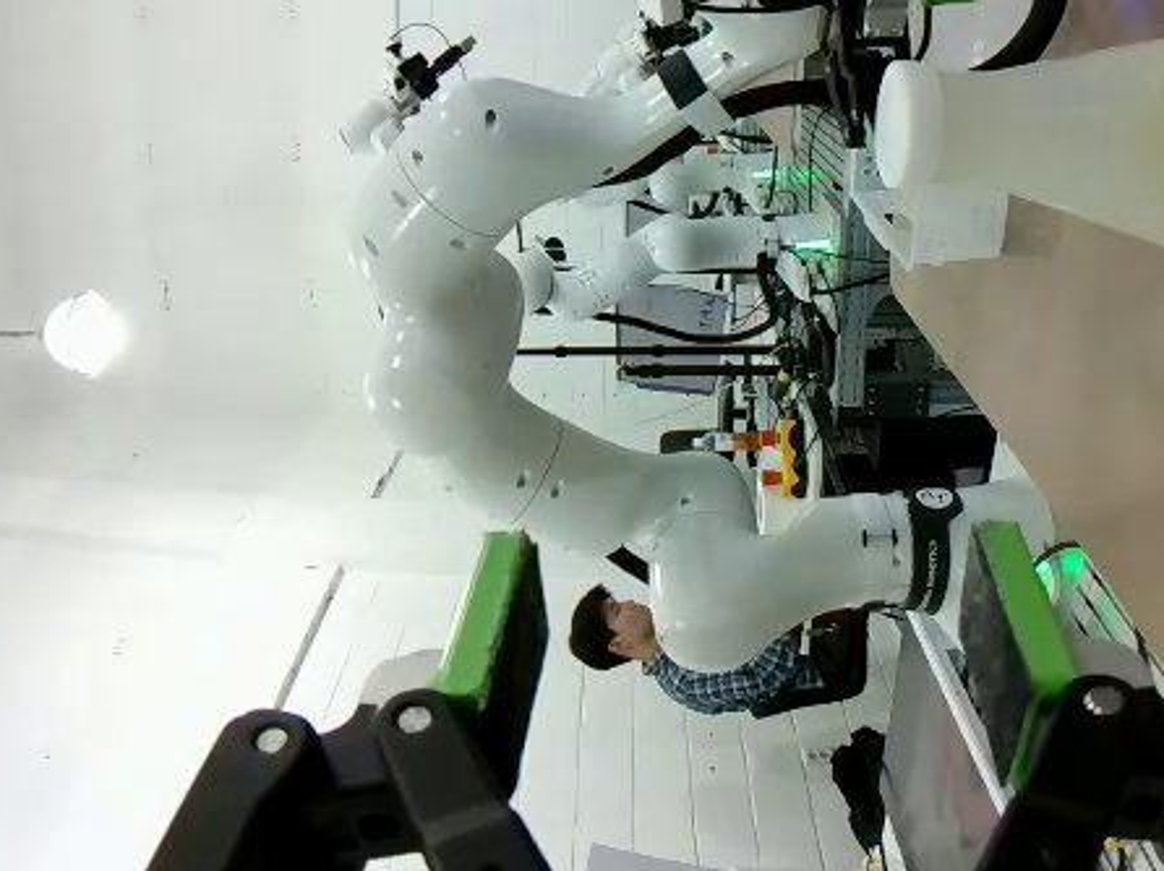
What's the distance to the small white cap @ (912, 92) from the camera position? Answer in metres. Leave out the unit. 0.352
